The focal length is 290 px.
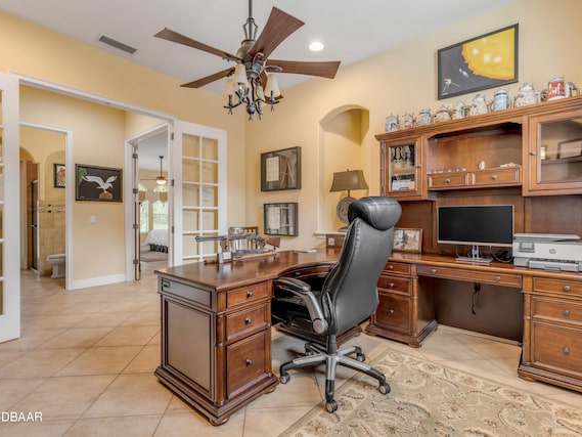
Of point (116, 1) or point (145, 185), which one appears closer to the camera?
point (116, 1)

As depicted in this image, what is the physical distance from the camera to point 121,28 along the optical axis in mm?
2857

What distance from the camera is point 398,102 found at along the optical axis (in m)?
3.16

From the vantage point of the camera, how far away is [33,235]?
6.11 m

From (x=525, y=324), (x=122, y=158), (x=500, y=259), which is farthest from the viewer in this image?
(x=122, y=158)

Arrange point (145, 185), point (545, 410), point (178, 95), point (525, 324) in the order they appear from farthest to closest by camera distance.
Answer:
point (145, 185), point (178, 95), point (525, 324), point (545, 410)

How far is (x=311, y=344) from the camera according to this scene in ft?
7.93

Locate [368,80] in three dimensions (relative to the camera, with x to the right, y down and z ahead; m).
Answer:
(0.89, -1.59, 3.39)

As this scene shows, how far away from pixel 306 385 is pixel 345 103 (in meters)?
3.03

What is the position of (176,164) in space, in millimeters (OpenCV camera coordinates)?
(-1514, -715, 3844)

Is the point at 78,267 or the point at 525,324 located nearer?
the point at 525,324

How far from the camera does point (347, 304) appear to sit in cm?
181

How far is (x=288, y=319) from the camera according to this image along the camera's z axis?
2008mm

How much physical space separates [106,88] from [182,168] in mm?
1194

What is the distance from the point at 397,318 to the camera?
2.68m

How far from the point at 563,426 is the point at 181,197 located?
3993 millimetres

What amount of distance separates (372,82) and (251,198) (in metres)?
2.38

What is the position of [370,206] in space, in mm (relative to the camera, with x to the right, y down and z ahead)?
(458, -71, 1696)

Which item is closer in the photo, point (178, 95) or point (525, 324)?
point (525, 324)

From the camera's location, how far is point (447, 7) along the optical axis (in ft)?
8.54

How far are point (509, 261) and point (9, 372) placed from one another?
12.9ft

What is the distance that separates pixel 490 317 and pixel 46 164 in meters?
7.04

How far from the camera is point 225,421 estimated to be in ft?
5.26
